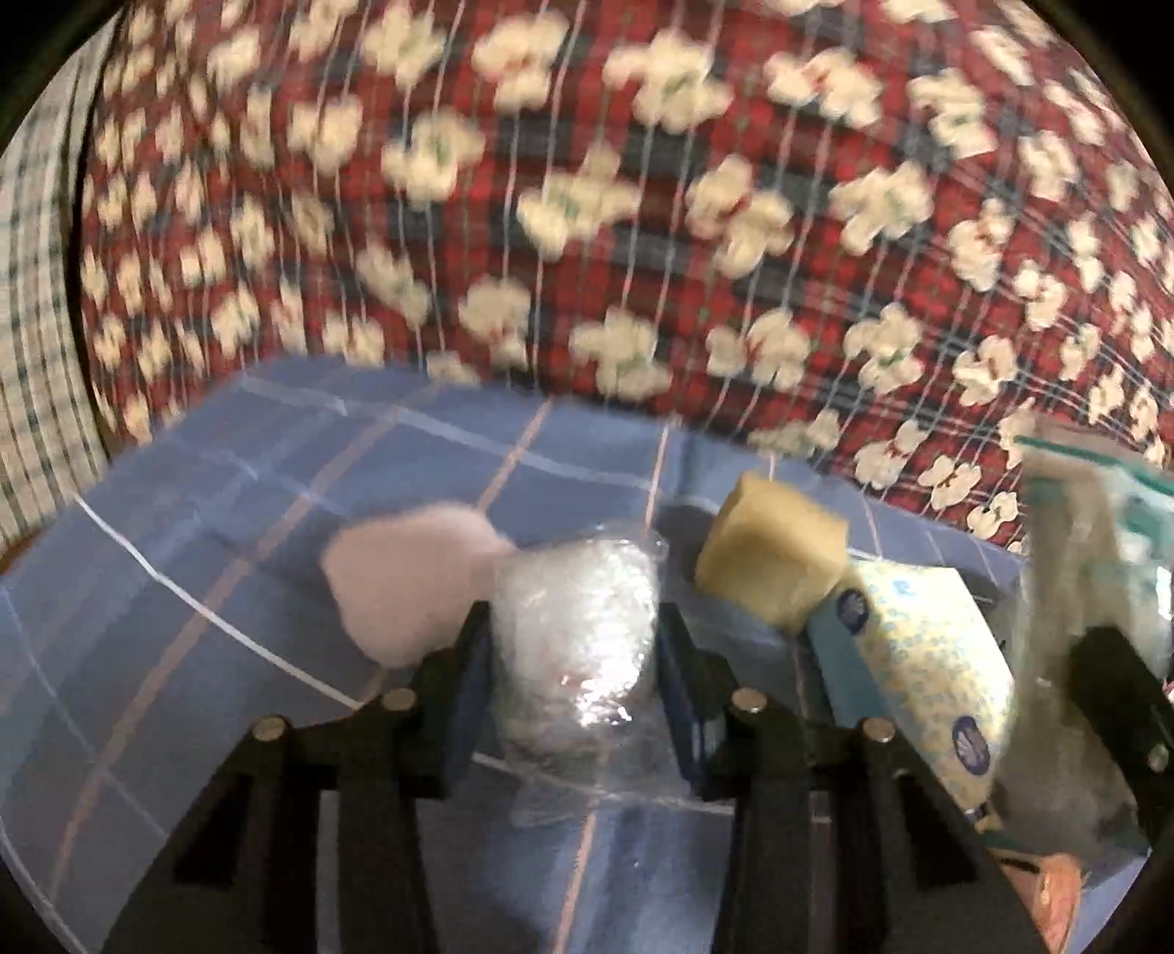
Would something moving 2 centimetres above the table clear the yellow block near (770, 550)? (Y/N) N
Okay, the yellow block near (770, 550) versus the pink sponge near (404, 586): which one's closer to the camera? the pink sponge
